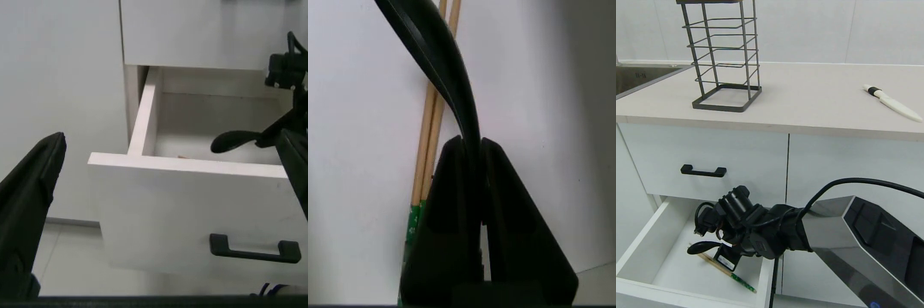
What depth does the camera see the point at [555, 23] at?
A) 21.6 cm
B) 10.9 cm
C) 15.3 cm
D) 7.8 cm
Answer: A
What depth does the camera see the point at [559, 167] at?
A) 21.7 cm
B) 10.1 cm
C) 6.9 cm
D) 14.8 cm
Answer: A
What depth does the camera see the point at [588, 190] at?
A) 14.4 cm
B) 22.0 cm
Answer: B
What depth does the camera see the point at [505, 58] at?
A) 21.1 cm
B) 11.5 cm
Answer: A
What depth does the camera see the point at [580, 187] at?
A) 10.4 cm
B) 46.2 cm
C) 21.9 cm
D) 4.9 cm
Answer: C
